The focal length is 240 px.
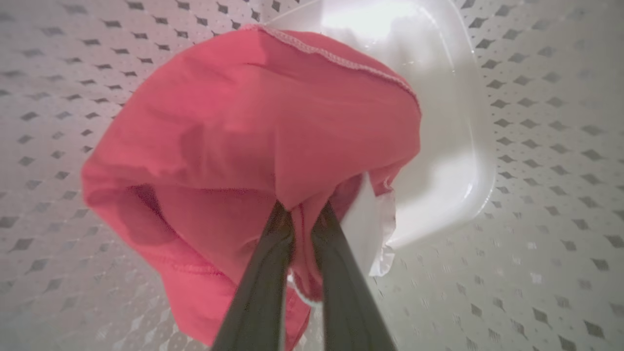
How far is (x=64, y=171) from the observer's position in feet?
0.445

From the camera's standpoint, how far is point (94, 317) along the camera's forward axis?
0.485ft

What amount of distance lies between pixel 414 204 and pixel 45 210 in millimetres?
252

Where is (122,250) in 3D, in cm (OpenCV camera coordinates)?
(-14.2, 6.2, 17.7)

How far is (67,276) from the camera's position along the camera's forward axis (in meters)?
0.141

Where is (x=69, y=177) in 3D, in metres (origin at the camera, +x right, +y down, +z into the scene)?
(-0.148, 0.006, 0.141)

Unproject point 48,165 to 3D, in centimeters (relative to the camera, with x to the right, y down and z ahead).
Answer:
(-14.4, -0.2, 12.5)

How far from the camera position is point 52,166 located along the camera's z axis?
127mm

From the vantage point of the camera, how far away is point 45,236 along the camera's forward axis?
0.134m

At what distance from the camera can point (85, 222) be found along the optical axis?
0.514 ft

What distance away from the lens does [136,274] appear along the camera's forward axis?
0.181 metres

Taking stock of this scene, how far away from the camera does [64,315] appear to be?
0.134 meters

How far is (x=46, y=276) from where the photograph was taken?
0.433ft
